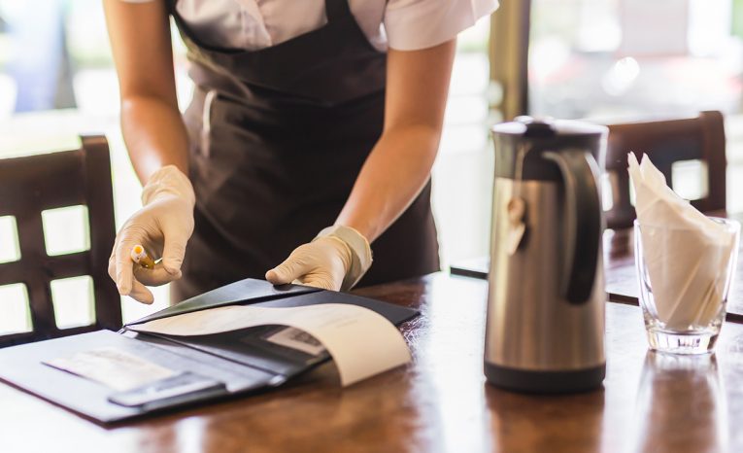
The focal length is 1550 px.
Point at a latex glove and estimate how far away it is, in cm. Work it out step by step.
Location: (154, 234)
Edges: (130, 296), (180, 171)
Apparent span = sqrt((180 - 130)^2 + (296 - 171)^2) = 135 px
Real span ≈ 15.4 cm
Distance from the camera = focal length * real span / apparent span = 1550 * 15.4 / 135 = 176.8 cm
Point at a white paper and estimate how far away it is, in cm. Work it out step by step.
Location: (322, 323)
Edges: (128, 327), (406, 346)
Apparent span = sqrt((406 - 128)^2 + (346 - 327)^2) = 279 px
Real span ≈ 25.6 cm
Distance from the camera = focal length * real span / apparent span = 1550 * 25.6 / 279 = 142.2 cm
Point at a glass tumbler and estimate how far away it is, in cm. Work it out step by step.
Location: (685, 283)
Edges: (678, 353), (690, 228)
Apparent span = sqrt((690 - 678)^2 + (353 - 228)^2) = 126 px
Real span ≈ 11.8 cm
Distance from the camera = focal length * real span / apparent span = 1550 * 11.8 / 126 = 145.2 cm
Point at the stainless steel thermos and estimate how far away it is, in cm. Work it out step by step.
Location: (547, 259)
Edges: (545, 391), (549, 121)
Apparent span = sqrt((549 - 545)^2 + (391 - 121)^2) = 270 px
Real span ≈ 23.5 cm
Distance from the camera = focal length * real span / apparent span = 1550 * 23.5 / 270 = 134.9 cm
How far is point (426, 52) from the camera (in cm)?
202.9
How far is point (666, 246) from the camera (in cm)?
146.1
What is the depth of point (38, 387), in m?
1.38
